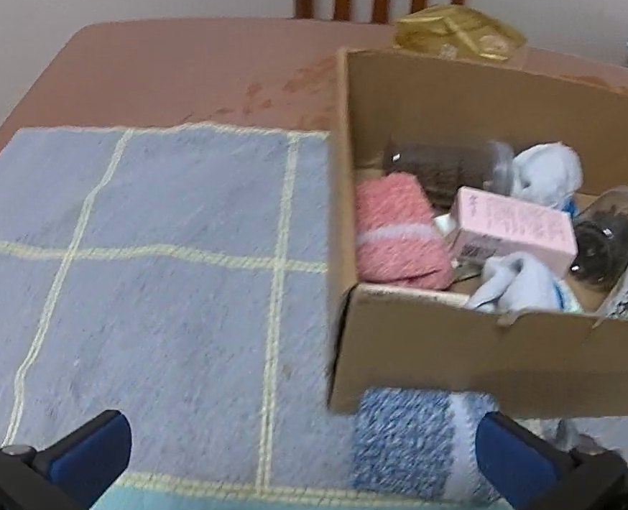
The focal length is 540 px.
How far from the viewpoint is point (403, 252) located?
317 mm

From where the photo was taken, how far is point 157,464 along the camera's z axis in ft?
0.830

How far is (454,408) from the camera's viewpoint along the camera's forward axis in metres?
0.234

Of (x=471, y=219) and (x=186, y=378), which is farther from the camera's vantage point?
(x=471, y=219)

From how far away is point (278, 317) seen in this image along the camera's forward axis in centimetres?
32.4

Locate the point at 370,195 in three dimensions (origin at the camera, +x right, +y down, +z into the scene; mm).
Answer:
(37, -39, 347)

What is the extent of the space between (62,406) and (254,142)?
26.3 centimetres

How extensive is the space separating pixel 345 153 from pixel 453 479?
16.5 centimetres

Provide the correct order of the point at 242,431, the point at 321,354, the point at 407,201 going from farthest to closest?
the point at 407,201 → the point at 321,354 → the point at 242,431

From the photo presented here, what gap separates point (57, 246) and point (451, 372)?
278 mm

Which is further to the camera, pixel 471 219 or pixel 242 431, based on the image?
pixel 471 219

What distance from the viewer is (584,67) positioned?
644 mm

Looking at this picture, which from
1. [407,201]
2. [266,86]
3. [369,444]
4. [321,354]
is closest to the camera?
[369,444]

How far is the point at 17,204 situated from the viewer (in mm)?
378

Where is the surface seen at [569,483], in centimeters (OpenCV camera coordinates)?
(4.5, 3.9, 8.0)

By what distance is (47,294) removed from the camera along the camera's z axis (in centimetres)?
32.1

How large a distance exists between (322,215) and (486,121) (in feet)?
0.475

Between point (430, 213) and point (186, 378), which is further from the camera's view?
point (430, 213)

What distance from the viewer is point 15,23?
1.087 m

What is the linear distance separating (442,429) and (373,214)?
0.498 ft

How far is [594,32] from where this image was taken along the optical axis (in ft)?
3.728

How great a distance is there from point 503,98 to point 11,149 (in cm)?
42.1

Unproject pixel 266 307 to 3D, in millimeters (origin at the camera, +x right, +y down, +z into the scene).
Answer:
(-29, 32, 329)
